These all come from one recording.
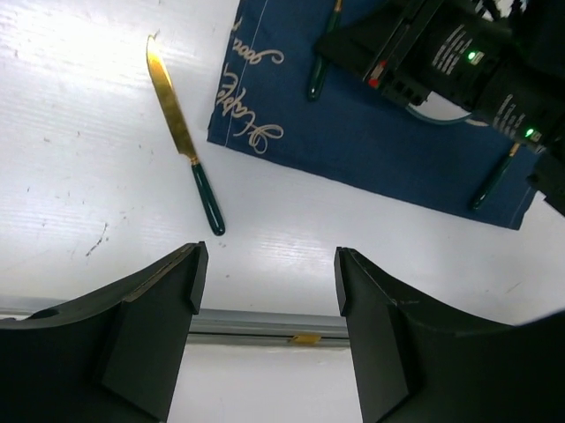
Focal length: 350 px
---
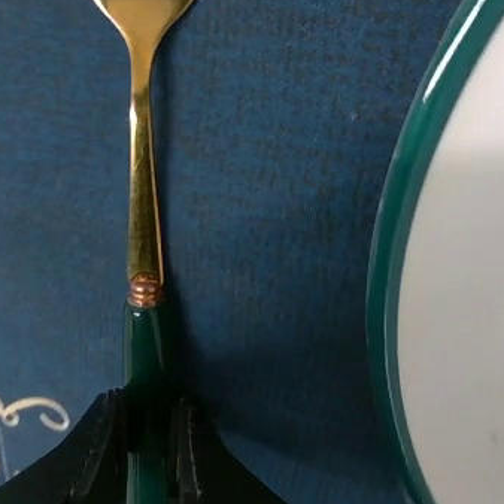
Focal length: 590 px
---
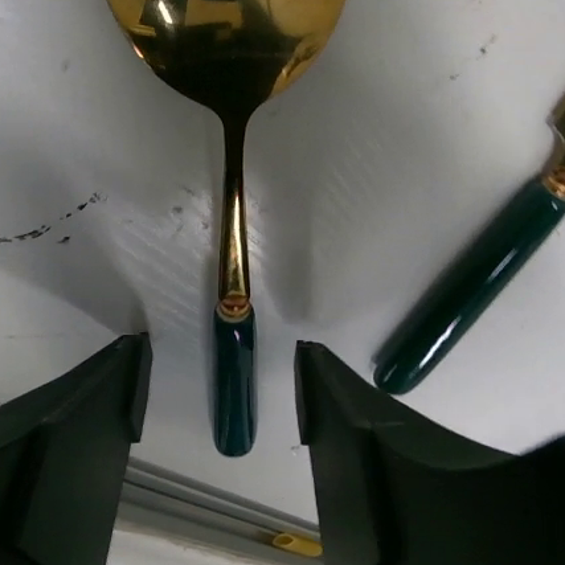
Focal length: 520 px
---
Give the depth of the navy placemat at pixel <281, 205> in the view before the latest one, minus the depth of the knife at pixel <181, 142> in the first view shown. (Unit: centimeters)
-22.3
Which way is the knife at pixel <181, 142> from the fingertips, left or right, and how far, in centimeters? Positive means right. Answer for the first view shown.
-9.3
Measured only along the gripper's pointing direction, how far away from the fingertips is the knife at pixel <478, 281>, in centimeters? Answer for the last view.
0.9
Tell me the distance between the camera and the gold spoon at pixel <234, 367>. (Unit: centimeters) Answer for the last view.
14.6
